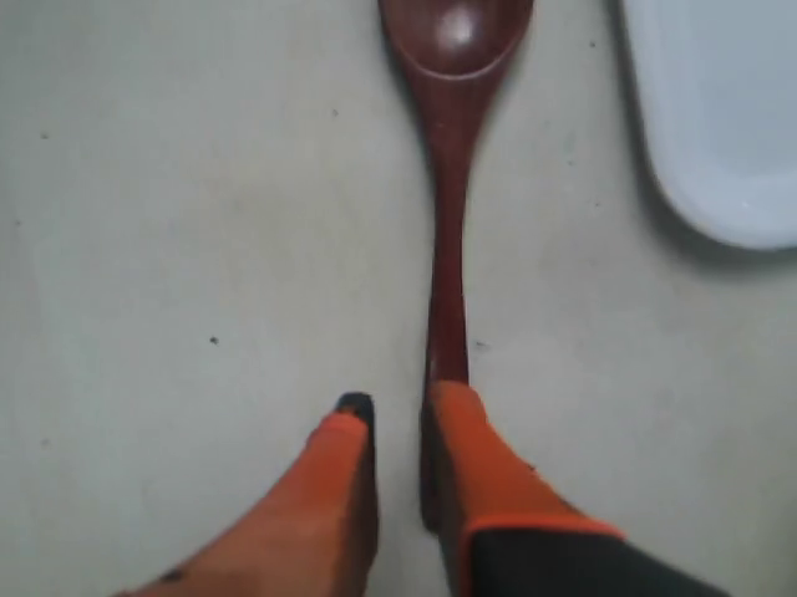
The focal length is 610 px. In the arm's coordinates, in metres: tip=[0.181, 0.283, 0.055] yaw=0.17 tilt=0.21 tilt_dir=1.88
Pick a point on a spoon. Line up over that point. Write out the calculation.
Spoon: at (452, 46)
Where the gripper would land: (405, 355)
Error right in the image ≈ 0.011 m
Error up in the image ≈ 0.086 m
Image right, in the arm's axes = (cos(yaw), sin(yaw)) = (cos(0.17), sin(0.17)) = (0.986, 0.169)
Image up, in the arm's axes = (-sin(yaw), cos(yaw)) = (-0.169, 0.986)
Move = error right × image right + error up × image up = 0.011 × (0.986, 0.169) + 0.086 × (-0.169, 0.986) = (-0.004, 0.087) m
Target = tip + move = (0.181, 0.283) + (-0.004, 0.087) = (0.177, 0.370) m
Length of the move = √((-0.004)² + 0.087²) = 0.087 m
Lined up before moving (within 0.02 m)? 0.087 ≥ 0.02, so no
